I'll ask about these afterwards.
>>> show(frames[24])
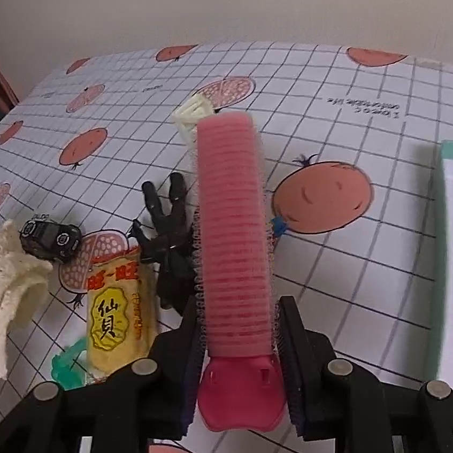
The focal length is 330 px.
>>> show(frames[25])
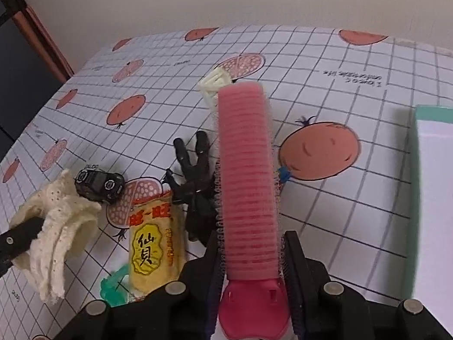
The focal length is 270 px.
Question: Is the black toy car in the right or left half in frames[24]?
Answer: left

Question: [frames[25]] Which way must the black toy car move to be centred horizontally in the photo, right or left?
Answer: right

